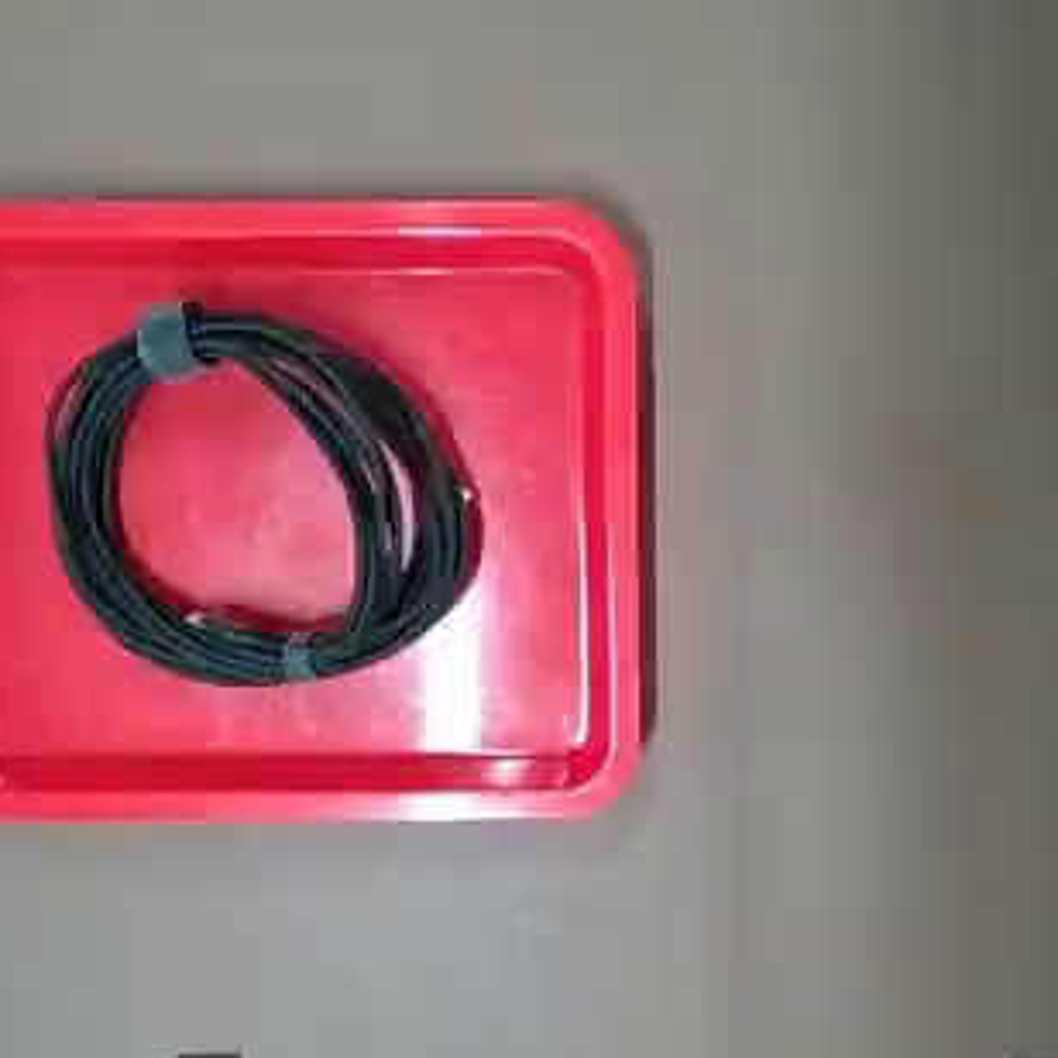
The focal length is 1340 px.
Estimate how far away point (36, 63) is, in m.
0.562
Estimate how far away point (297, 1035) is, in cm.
63.8
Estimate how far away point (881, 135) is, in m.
0.569
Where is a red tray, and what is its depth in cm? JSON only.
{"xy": [499, 304], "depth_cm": 58.2}
